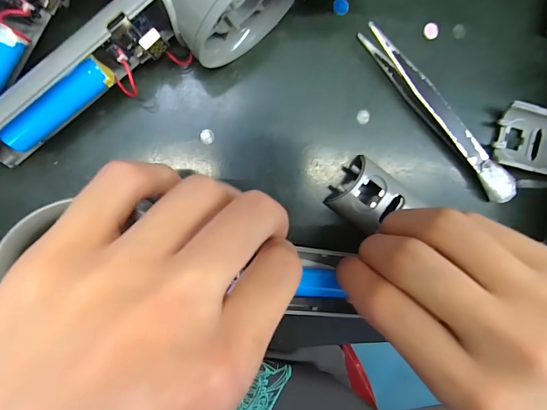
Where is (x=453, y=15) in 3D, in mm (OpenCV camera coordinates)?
(100, -105, 176)

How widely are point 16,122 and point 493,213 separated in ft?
0.927

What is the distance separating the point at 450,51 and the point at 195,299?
0.190 m

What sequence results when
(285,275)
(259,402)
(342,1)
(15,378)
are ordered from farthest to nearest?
(259,402) > (342,1) > (285,275) > (15,378)

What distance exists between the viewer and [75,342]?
76 mm

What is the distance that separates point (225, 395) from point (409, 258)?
0.249ft

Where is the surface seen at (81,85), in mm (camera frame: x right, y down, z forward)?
(-80, -50, 133)

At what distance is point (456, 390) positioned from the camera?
10.7 centimetres

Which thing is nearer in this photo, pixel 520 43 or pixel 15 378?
pixel 15 378

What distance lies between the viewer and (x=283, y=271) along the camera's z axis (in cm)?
10.7

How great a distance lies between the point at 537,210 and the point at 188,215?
221 millimetres

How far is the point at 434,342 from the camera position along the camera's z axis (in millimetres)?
111

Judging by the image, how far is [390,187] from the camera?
6.58 inches

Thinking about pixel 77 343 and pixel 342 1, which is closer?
pixel 77 343

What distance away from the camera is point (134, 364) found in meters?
0.076

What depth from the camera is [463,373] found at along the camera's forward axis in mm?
106

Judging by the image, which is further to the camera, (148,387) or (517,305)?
(517,305)

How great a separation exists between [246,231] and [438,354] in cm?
7.9

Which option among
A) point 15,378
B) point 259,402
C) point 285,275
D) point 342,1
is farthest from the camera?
point 259,402

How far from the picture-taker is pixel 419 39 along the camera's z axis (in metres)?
0.178

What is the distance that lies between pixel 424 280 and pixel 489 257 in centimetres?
2.6

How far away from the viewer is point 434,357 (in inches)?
4.32

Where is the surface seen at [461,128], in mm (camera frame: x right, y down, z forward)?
(103, -42, 175)
